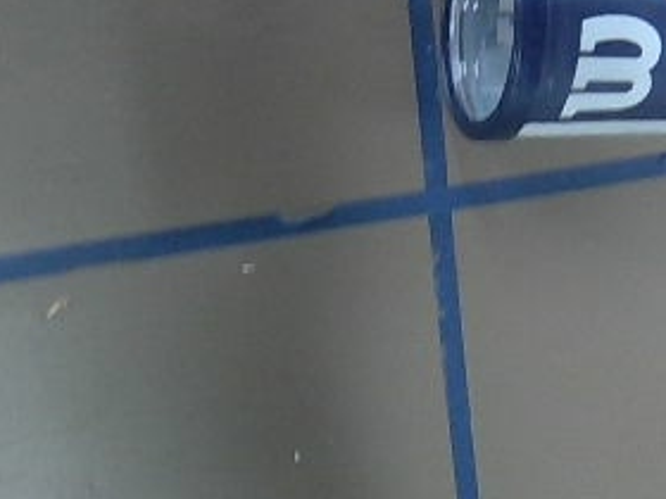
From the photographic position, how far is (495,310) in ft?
1.497

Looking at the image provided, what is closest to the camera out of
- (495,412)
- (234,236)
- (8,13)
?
(8,13)

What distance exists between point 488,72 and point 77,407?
7.74 inches

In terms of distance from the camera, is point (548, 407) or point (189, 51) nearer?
point (189, 51)

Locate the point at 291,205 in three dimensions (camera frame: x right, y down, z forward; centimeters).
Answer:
(-1.6, -1.6, 43.1)

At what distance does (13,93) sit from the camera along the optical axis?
1.324ft

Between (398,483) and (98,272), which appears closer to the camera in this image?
(98,272)

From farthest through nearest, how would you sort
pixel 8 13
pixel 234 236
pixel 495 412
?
pixel 495 412
pixel 234 236
pixel 8 13

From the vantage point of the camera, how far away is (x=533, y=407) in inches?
18.33

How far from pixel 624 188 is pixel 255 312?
16.3 cm

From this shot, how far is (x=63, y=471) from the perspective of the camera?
42.2 centimetres

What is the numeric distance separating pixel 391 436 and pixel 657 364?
123mm

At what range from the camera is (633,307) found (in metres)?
0.471

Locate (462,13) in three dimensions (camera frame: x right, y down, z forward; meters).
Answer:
(0.048, -0.087, 0.421)

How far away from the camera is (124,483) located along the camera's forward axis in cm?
42.8

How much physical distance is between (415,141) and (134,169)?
0.108m

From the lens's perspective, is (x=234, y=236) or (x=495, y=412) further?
(x=495, y=412)

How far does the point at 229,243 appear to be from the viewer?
1.402 ft

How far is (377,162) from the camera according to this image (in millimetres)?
438

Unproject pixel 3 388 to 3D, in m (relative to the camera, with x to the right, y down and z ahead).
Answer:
(-0.121, 0.052, 0.414)

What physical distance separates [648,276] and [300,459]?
0.549ft

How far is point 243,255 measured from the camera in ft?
1.408

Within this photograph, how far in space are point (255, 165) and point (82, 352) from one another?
0.314 feet
